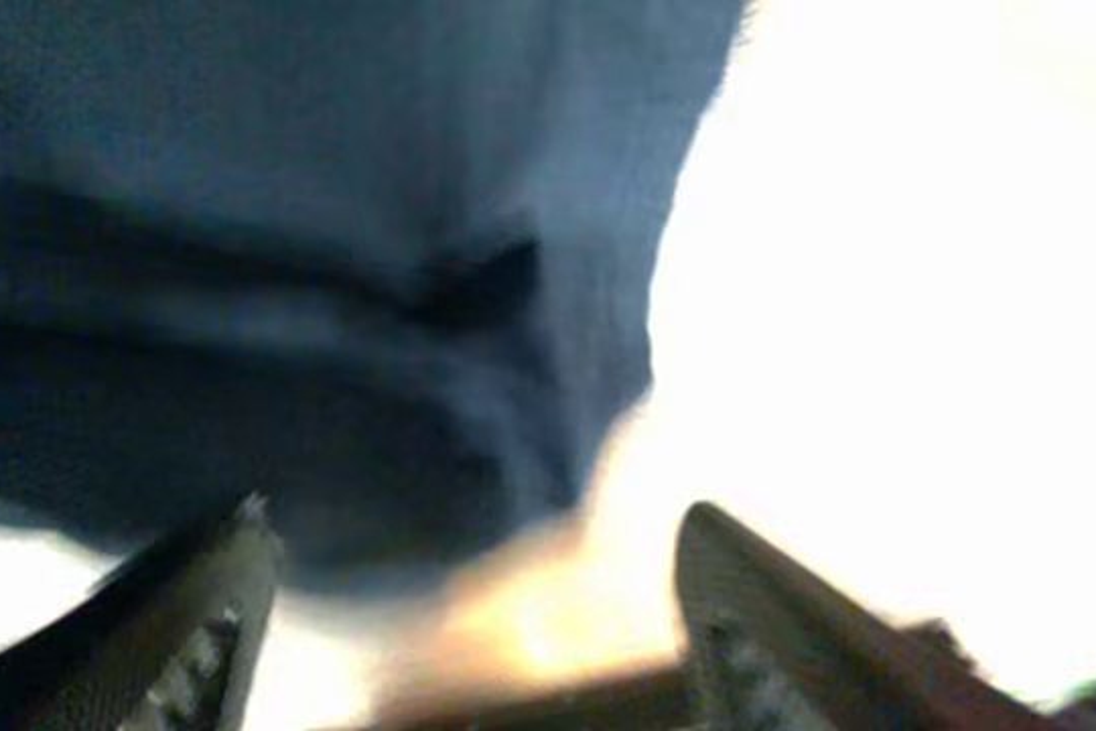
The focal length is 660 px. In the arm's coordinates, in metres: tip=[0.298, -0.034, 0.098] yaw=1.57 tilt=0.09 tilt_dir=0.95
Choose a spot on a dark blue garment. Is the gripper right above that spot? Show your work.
Dark blue garment: pixel (394, 358)
Spot straight below the gripper: (447, 303)
Error right in the picture ≈ -0.017 m
Error up in the picture ≈ -0.018 m
Picture right, in the arm's axes = (cos(yaw), sin(yaw)) = (cos(1.57), sin(1.57)) = (0.001, 1.000)
Picture up, in the arm's axes = (-sin(yaw), cos(yaw)) = (-1.000, 0.001)
Move = error right × picture right + error up × picture up = -0.017 × (0.001, 1.000) + (-0.018) × (-1.000, 0.001) = (0.018, -0.017) m
Target = tip + move = (0.298, -0.034) + (0.018, -0.017) = (0.316, -0.051) m
Distance to move = √(0.018² + (-0.017)²) = 0.025 m
Lined up (within 0.02 m)? 0.025 ≥ 0.02, so no
